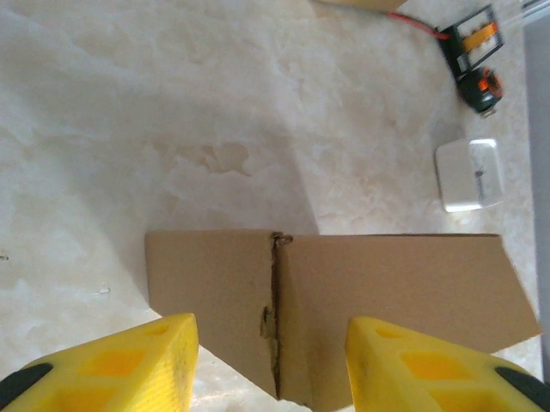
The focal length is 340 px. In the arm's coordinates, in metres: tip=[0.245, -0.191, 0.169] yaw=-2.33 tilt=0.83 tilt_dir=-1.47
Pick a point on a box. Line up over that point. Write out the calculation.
Box: at (361, 293)
Going straight down, the gripper lands at: (133, 286)
Gap right in the picture ≈ 0.038 m
Gap up in the picture ≈ 0.009 m, ignoring height (the point only appears below the landing spot because of the viewpoint)
Picture right, in the arm's axes = (cos(yaw), sin(yaw)) = (cos(-2.33), sin(-2.33)) = (-0.688, -0.725)
Picture up, in the arm's axes = (-sin(yaw), cos(yaw)) = (0.725, -0.688)
Move = gap right × picture right + gap up × picture up = 0.038 × (-0.688, -0.725) + 0.009 × (0.725, -0.688) = (-0.020, -0.034) m
Target = tip + move = (0.245, -0.191) + (-0.020, -0.034) = (0.225, -0.225) m
Distance to move = √((-0.020)² + (-0.034)²) = 0.039 m
Already lined up (within 0.02 m)? 0.039 ≥ 0.02, so no
